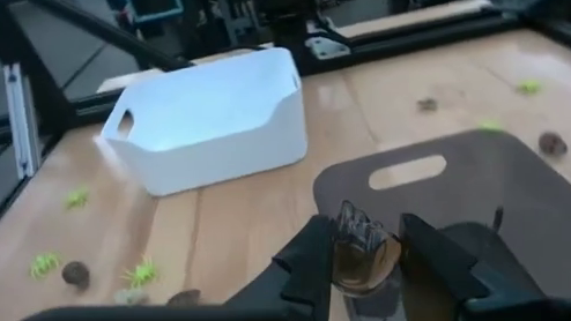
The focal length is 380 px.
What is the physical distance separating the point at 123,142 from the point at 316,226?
312mm

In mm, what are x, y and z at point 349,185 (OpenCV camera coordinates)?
(45, 17, 256)

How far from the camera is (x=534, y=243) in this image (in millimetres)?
225

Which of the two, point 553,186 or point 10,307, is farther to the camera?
point 10,307

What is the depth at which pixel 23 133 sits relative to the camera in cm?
52.0

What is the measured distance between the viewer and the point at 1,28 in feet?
1.660

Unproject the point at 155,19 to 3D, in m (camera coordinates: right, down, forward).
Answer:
(-0.734, -0.805, 2.217)

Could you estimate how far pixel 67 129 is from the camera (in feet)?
1.951

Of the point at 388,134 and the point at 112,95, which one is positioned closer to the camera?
the point at 388,134

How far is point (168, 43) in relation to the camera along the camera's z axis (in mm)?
2340

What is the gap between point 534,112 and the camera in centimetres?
38.1

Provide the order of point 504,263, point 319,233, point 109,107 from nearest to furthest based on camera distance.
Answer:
point 319,233 < point 504,263 < point 109,107

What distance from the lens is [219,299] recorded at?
0.287 m

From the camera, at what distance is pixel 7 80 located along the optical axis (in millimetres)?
530

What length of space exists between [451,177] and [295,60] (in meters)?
0.356

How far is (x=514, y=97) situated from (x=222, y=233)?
1.170ft

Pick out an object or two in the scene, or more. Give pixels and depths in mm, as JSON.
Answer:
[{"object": "dark brown trinket", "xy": [361, 254], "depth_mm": 102}]

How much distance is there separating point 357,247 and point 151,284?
0.259m
